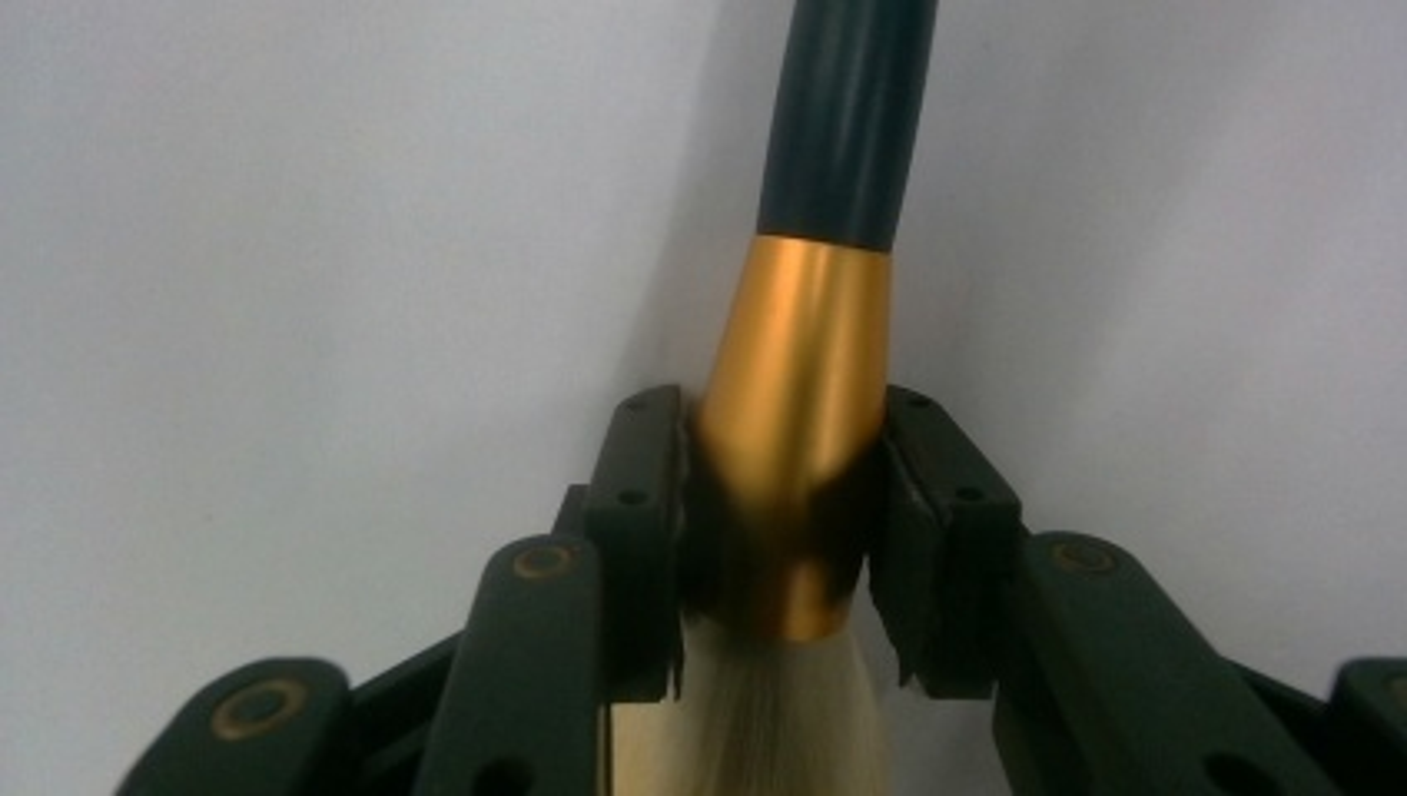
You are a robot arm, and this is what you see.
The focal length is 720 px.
Measured side to side, is the gold ferrule larger than 0.8 cm? Write 1 for yes and 0 for no. Answer: 1
how long the gold ferrule in real life
In cm, please. Answer: I'd say 4.0 cm.
